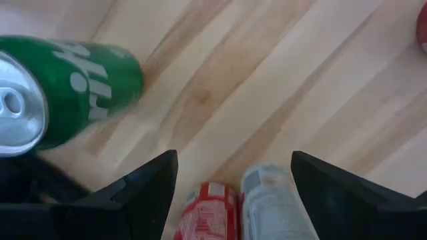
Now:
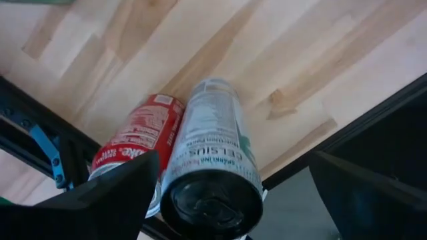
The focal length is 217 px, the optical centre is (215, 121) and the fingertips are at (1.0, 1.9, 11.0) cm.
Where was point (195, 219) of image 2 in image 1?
out of view
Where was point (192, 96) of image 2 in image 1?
[249, 189]
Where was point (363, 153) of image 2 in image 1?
out of view
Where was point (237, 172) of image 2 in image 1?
out of view
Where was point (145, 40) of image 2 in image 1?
[196, 133]
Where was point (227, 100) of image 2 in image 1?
[290, 198]
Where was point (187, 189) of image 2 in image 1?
out of view
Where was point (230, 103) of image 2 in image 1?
[293, 201]
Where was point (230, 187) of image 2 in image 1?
out of view
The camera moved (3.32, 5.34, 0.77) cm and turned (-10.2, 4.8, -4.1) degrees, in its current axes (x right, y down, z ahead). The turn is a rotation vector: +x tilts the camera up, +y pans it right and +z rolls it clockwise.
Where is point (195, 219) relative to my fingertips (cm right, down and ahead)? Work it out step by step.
Same point in image 1: out of view, so can't triangulate
Depth by eye ≈ 12.0 cm
Right of the camera = (x − centre x) × depth / focal length = (195 − 215) × 12.0 / 217 = -1.1 cm
Down from the camera = (y − centre y) × depth / focal length = (219 − 121) × 12.0 / 217 = 5.4 cm
From the fingertips = (right, down, depth) − fingertips = (-1.1, 5.4, 12.0) − (1.0, 1.9, 11.0) = (-2.1, 3.5, 1.0) cm
Is that point where the fingertips would close? no
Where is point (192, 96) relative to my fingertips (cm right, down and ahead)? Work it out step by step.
Same point in image 1: (249, 189)
Lens distortion: small
With the camera's turn undone = (249, 189) rotated by (10.2, -4.8, 4.1) degrees = (226, 150)
Disparity in y = 150 − 96 = 54 px
Pixels from centre = 150 − 121 = 29 px
Depth = (focal length × move down − pixels from centre × move ahead) / disparity = (217 × 5.34 − 29 × 0.77) / 54 = (1158.78 − 22.33) / 54 = 1136.45 / 54 = 21.0 cm
Right of the camera = (x − centre x) × depth / focal length = (192 − 215) × 21.0 / 217 = -2.2 cm
Down from the camera = (y − centre y) × depth / focal length = (96 − 121) × 21.0 / 217 = -2.4 cm
From the fingertips = (right, down, depth) − fingertips = (-2.2, -2.4, 21.0) − (1.0, 1.9, 11.0) = (-3.2, -4.3, 10.0) cm
Is that point where the fingertips would close? no
